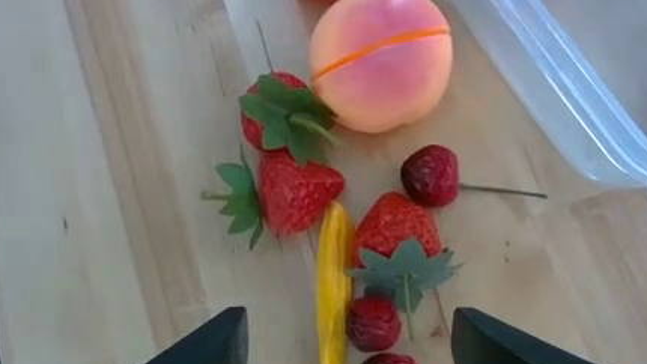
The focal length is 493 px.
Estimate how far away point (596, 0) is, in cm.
19.9
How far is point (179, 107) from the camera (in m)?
0.219
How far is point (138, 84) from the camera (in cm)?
22.4
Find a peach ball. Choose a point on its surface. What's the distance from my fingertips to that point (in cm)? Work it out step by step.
Where the fingertips would meet: pixel (364, 328), depth ~ 10.9 cm
Peach ball: pixel (381, 56), depth ~ 16.4 cm
Ahead = object depth - fingertip depth = 16.4 - 10.9 = 5.5 cm
Right of the fingertips ~ 1.1 cm
Down from the fingertips ~ -8.2 cm
Total distance = sqrt(ahead**2 + right**2 + down**2) = sqrt(5.5**2 + 1.1**2 + (-8.2)**2) = 9.9 cm
